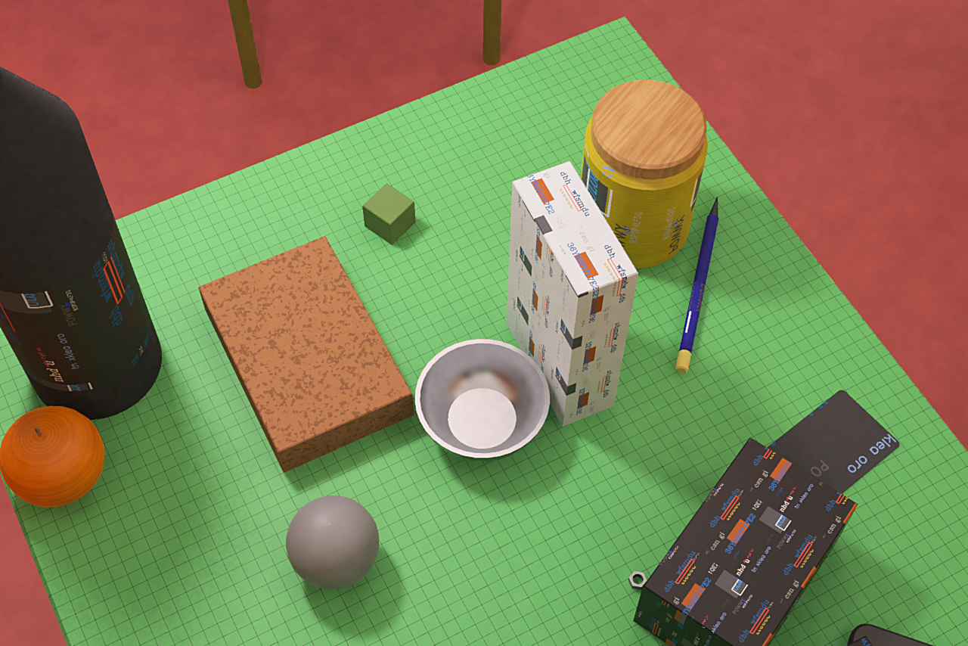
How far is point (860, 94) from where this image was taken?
87.84 inches

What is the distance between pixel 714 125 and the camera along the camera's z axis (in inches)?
86.45

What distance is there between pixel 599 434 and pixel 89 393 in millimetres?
331

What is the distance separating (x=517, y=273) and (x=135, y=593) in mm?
310

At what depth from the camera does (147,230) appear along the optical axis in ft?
3.33

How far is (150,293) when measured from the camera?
98.8 centimetres

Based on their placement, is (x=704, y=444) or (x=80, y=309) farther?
(x=704, y=444)

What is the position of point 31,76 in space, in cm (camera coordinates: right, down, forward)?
(-71.6, -38.9, 223.5)

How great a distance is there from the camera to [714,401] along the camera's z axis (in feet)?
3.11

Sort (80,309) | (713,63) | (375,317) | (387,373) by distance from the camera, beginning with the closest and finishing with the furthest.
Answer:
1. (80,309)
2. (387,373)
3. (375,317)
4. (713,63)

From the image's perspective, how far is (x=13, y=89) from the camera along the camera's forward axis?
0.72 metres

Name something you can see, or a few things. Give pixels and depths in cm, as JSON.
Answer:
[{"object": "jar", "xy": [646, 166], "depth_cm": 90.4}, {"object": "card", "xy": [836, 442], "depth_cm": 93.1}]

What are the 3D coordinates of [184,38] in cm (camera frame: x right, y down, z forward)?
(-48.4, -45.9, 228.1)

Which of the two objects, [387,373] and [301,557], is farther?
[387,373]

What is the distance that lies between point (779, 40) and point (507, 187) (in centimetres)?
137.9

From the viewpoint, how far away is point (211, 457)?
923 millimetres

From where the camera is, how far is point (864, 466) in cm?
92.2

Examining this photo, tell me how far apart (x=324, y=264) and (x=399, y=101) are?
4.224ft
